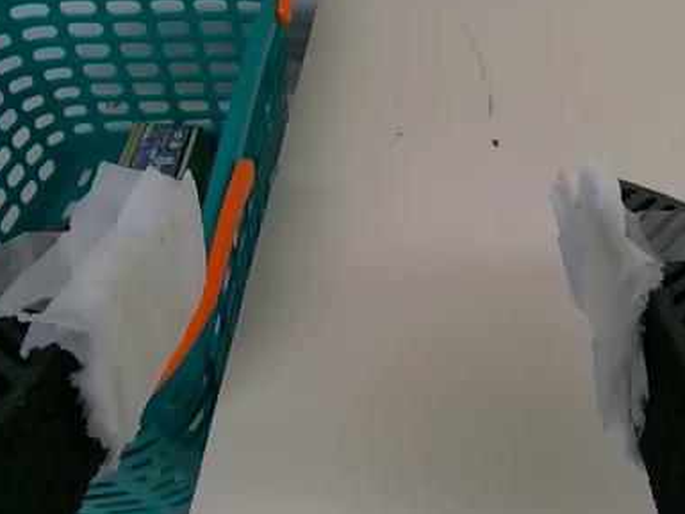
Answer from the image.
In the actual world, the teal basket at (259, 120) is how far from pixel (564, 336)?
[a] 39.7 cm
[b] 19.6 cm
[b]

How far off is pixel (650, 84) from whoever took this picture?
[a] 26.0 cm
[b] 72.9 cm
[c] 122.1 cm
[d] 43.6 cm
[d]

Answer this for the image: pixel (516, 497) closer to the camera than the teal basket at (259, 120)?
[a] Yes
[b] No
[a]

